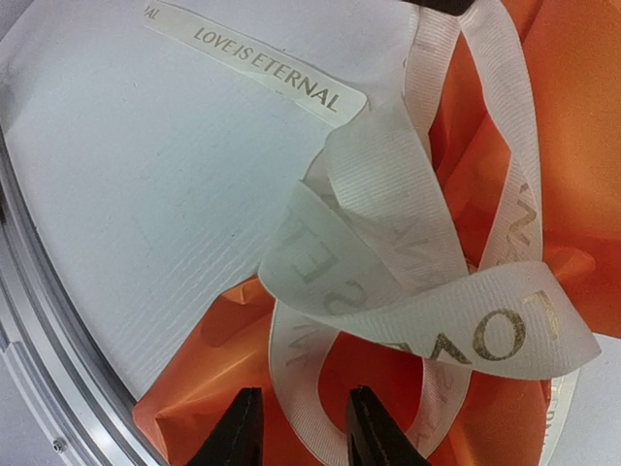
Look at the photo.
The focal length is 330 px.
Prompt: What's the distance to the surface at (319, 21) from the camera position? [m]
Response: 0.178 m.

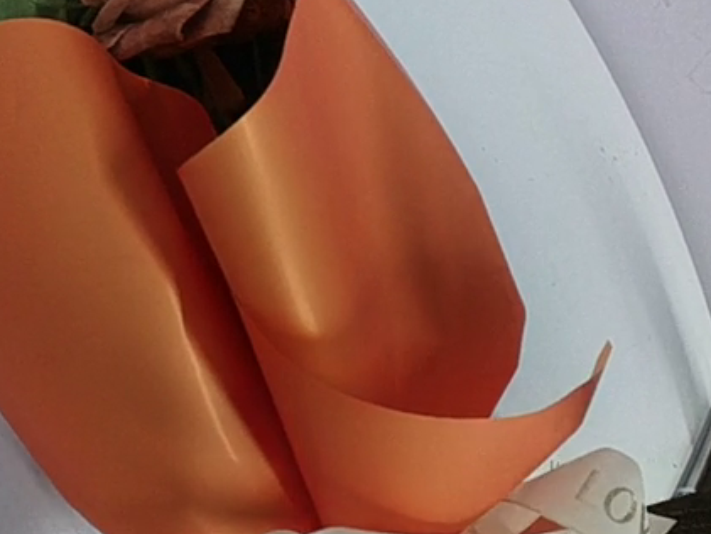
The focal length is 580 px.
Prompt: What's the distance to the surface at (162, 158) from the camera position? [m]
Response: 0.117 m.

